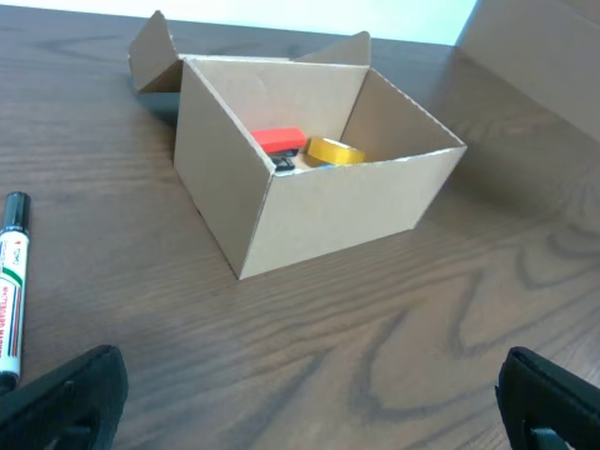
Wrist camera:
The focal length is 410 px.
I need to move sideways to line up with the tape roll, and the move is 0.7 inches right.
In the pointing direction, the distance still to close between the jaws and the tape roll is 12.6 inches.
